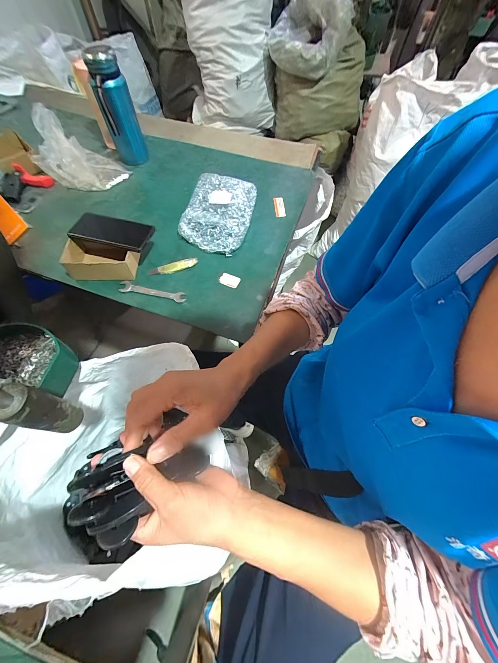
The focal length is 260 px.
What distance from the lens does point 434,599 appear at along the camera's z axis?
215 millimetres

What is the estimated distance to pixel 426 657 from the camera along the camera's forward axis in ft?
0.671

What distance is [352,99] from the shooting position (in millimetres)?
1159

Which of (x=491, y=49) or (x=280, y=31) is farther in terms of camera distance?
(x=280, y=31)

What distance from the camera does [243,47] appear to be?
1.167 meters

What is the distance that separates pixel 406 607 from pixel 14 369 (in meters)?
0.507

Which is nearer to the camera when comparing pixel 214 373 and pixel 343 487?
pixel 214 373

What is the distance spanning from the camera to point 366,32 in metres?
0.949

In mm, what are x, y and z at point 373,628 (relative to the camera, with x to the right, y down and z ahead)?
(105, 250, 223)

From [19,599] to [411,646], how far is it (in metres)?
0.361

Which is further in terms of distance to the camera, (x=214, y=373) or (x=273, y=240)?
(x=273, y=240)

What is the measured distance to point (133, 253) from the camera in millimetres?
516

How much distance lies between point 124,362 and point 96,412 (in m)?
0.200

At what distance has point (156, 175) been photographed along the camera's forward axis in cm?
73.4

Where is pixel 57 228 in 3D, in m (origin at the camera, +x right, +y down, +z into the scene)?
(-0.431, -0.233, 0.594)

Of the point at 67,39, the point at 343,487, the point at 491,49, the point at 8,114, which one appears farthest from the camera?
the point at 67,39

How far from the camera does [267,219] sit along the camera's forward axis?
68.2cm

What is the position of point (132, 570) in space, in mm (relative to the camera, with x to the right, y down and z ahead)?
(-126, 258, 285)

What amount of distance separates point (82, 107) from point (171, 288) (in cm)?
66.4

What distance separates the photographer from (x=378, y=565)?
0.780 feet

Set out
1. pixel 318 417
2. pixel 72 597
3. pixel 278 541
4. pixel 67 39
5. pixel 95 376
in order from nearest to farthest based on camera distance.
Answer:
pixel 278 541, pixel 72 597, pixel 318 417, pixel 95 376, pixel 67 39

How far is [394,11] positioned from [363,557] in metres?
1.591

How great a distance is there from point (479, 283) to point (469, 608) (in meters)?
0.252
